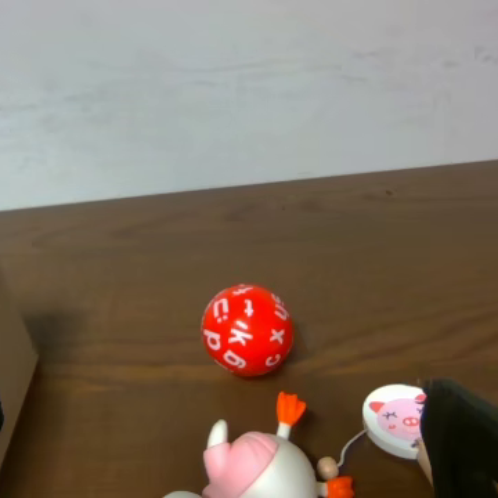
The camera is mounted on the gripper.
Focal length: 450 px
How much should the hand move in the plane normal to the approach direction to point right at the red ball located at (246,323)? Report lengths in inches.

1.0 in right, then 3.6 in down

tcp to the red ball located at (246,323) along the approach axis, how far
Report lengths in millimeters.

Approximately 167 mm

